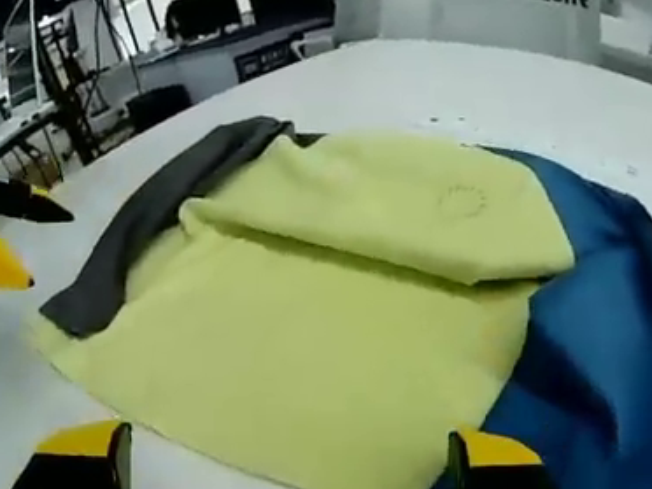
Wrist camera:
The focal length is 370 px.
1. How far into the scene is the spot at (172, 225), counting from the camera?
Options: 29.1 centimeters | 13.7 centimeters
29.1 centimeters
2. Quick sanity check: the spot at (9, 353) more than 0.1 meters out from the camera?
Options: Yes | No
Yes
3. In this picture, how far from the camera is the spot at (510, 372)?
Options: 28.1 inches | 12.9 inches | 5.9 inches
5.9 inches
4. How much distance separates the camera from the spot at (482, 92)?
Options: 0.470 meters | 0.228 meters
0.470 meters
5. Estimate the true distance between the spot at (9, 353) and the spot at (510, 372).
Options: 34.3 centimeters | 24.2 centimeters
34.3 centimeters
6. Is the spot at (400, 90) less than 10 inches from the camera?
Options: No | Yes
No
